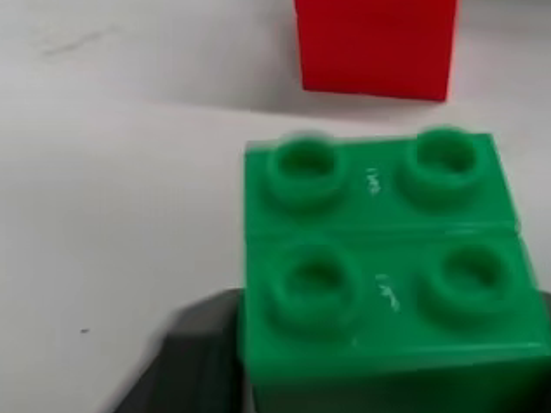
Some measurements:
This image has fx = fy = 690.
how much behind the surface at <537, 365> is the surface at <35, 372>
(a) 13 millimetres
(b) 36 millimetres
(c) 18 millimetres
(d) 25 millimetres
(b) 36 millimetres
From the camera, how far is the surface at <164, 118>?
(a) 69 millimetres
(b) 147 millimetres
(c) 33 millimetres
(b) 147 millimetres
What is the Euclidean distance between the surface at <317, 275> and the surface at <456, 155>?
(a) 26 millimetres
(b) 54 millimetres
(a) 26 millimetres
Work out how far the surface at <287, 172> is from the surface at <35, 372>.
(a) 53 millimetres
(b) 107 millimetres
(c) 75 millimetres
(a) 53 millimetres
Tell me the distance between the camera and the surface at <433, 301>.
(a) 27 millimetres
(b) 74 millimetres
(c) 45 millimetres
(b) 74 millimetres
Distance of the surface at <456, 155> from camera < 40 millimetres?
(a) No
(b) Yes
(a) No
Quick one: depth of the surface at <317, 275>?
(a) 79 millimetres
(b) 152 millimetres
(a) 79 millimetres
